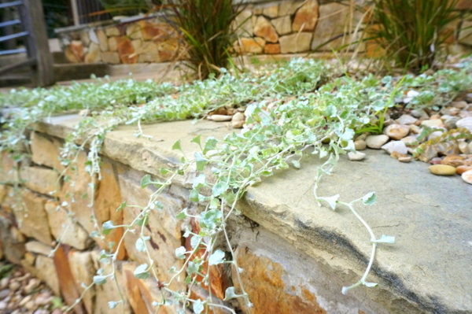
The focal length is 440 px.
the tan stone block seen at x=154, y=228 depth estimate: 79.2cm
depth of the point at x=285, y=251: 58.4cm
more distant of the point at x=250, y=201 / the point at x=112, y=167: the point at x=112, y=167
distance from camera to the point at x=152, y=109: 92.8cm
dist the tan stone block seen at x=154, y=228 to the point at x=285, y=251: 29.6cm
Euclidean the point at x=112, y=167–the point at x=250, y=201: 42.2cm
